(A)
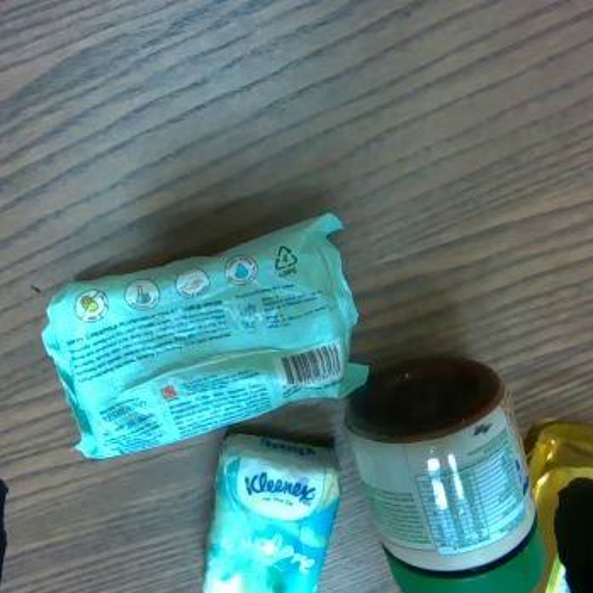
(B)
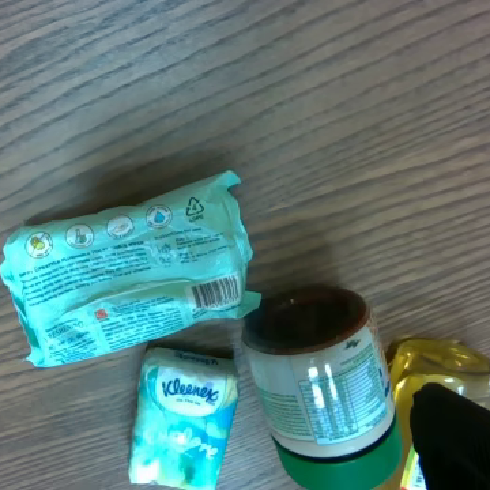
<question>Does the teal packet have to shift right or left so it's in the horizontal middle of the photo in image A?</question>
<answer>right</answer>
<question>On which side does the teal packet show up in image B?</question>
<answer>left</answer>
